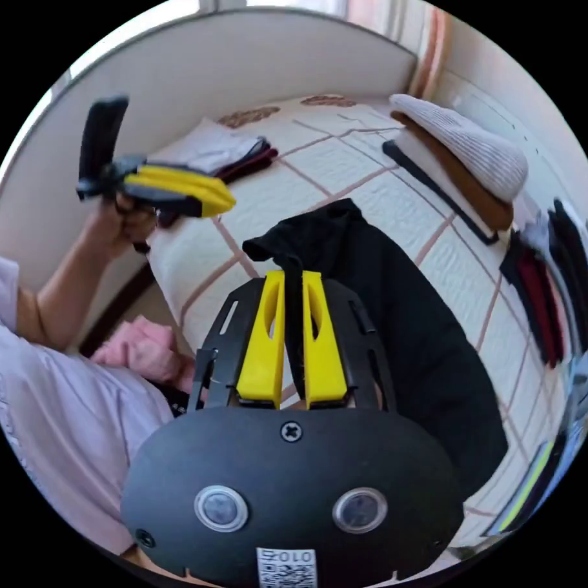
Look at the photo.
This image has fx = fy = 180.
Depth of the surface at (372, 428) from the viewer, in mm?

44 mm

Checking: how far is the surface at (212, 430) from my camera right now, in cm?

4.3 cm

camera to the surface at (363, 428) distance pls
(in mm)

44 mm

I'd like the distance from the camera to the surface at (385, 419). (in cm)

4.6 cm

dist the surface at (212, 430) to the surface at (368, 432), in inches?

1.9 in

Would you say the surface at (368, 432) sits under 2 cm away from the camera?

Nope

